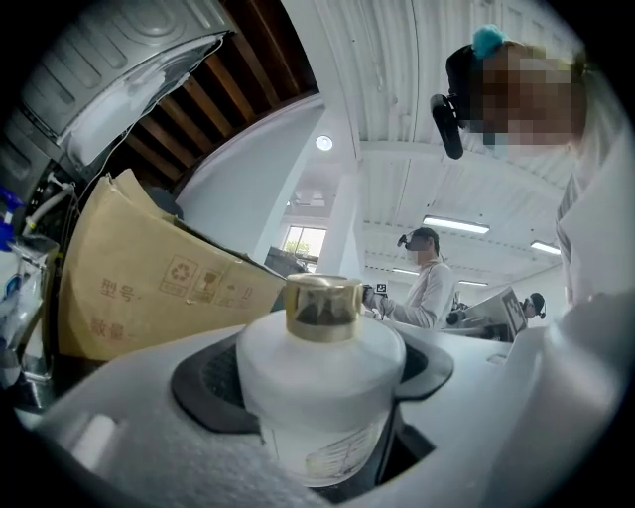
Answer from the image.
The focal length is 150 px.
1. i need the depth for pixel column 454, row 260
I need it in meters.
The estimated depth of pixel column 454, row 260 from the camera is 3.24 meters.
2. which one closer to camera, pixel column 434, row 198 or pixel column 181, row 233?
Measured from the camera, the closer of pixel column 434, row 198 and pixel column 181, row 233 is pixel column 181, row 233.
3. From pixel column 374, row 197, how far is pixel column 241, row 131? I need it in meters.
The direct distance between pixel column 374, row 197 and pixel column 241, row 131 works out to 2.22 meters.
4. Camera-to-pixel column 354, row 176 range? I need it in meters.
Measured from the camera, pixel column 354, row 176 is 1.76 meters away.
